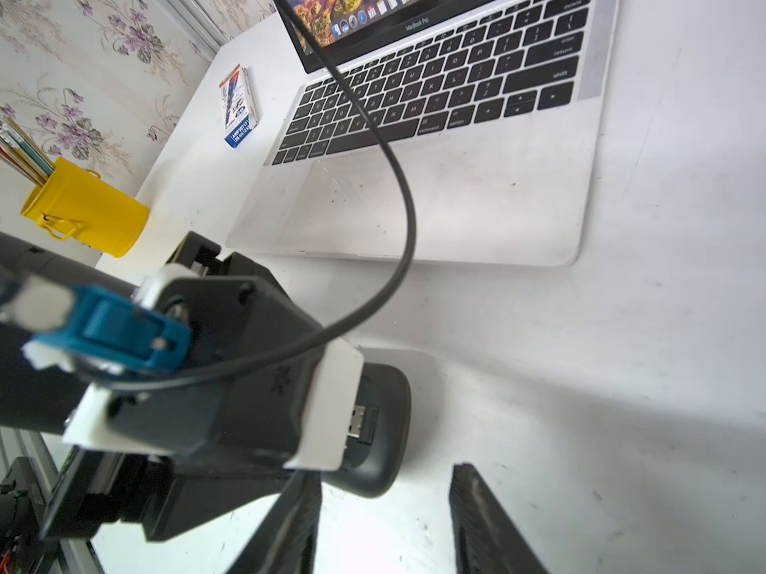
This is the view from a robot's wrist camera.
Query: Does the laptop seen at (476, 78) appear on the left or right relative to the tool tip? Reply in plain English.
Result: Right, no doubt.
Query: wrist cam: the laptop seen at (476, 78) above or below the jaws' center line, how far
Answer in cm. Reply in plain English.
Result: 10.9 cm up in the tool frame.
